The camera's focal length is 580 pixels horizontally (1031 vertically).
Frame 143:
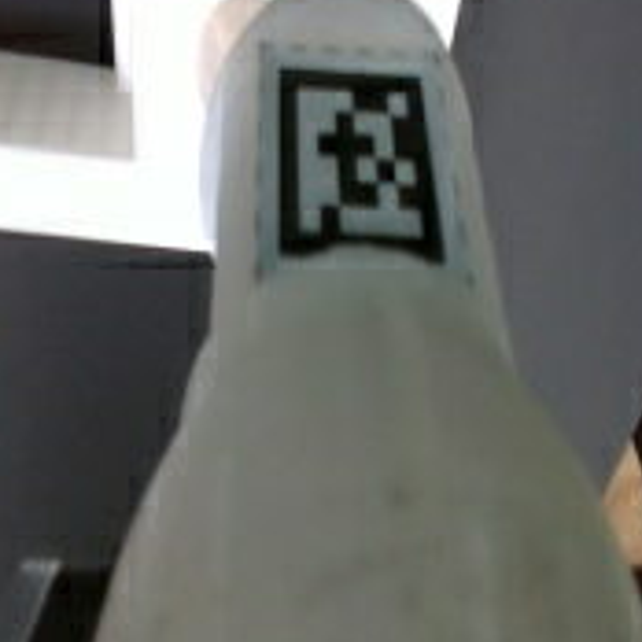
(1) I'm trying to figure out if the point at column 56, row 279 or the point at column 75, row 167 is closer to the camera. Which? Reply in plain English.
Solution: The point at column 75, row 167 is closer.
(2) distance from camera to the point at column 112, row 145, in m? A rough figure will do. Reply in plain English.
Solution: The depth is 0.19 metres.
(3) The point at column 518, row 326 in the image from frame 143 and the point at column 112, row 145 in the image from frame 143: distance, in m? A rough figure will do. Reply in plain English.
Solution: They're about 0.19 metres apart.
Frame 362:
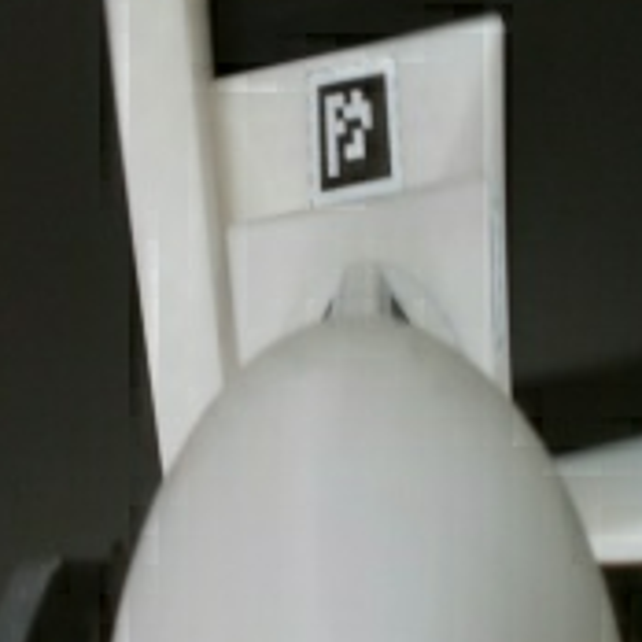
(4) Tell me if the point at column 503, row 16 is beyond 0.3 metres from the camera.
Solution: no
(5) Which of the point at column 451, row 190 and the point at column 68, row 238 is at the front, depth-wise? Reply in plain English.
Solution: That would be the point at column 451, row 190.
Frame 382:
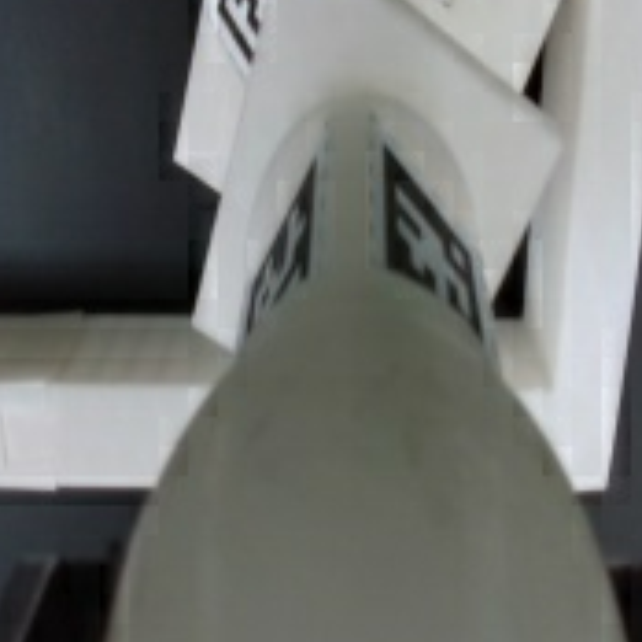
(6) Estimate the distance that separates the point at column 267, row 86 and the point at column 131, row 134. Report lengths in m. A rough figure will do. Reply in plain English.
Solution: They're about 0.06 metres apart.
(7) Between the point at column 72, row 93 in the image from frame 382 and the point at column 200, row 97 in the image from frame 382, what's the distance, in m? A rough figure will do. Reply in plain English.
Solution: Estimated: 0.05 metres.
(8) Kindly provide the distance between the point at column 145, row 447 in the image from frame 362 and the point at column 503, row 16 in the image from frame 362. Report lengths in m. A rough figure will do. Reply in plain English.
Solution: 0.14 metres
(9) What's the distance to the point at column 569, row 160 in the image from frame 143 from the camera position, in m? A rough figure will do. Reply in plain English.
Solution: 0.25 metres from the camera.
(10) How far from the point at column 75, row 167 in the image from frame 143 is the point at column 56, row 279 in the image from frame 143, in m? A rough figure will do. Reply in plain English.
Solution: Looks like 0.07 metres.
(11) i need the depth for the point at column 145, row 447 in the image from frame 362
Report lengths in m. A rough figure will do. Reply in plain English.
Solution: The point at column 145, row 447 in the image from frame 362 sits about 0.20 metres away.
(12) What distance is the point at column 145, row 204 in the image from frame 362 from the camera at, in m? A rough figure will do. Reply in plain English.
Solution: I'd estimate 0.16 metres.
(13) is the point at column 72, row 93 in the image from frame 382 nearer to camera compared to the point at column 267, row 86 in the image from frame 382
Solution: no
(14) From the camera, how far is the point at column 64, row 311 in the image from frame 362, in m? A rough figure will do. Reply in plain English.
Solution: It's about 0.19 metres away.
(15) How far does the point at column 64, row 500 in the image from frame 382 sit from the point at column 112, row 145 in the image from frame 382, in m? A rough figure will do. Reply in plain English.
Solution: Looks like 0.08 metres.
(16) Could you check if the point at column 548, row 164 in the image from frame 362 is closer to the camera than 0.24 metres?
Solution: yes
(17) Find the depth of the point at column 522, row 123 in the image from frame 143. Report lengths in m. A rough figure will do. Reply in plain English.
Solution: The camera is 0.24 metres from the point at column 522, row 123 in the image from frame 143.
